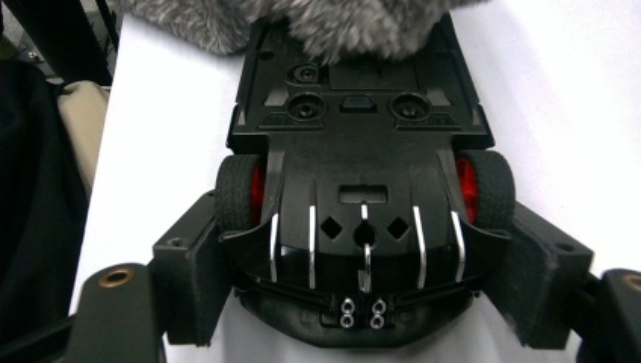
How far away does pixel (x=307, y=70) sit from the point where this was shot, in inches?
Its depth is about 3.6 in.
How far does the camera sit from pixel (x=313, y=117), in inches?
The camera is 3.2 in from pixel (x=313, y=117).
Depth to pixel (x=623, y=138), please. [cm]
About 12.4 cm.
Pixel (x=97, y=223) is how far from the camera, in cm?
11.3 cm or so.
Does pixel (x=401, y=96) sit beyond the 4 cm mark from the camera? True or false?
True
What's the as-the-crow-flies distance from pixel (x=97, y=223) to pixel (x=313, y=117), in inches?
It's about 3.4 in.
